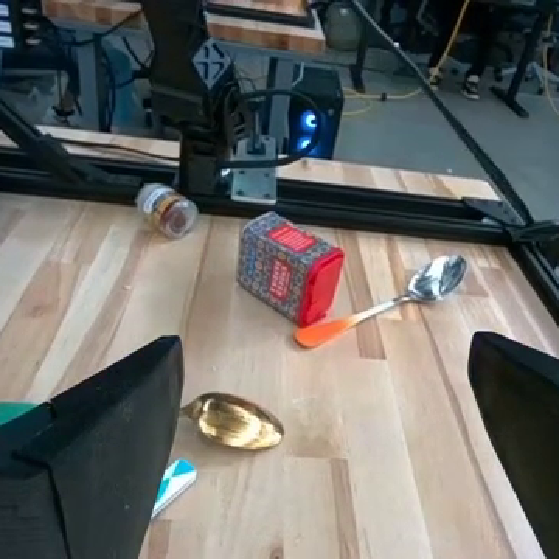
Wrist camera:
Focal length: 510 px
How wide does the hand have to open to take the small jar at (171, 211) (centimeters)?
Around 4.2 centimeters
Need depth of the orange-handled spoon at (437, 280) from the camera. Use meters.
Around 0.485 meters
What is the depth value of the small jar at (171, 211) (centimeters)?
Around 50.4 centimeters
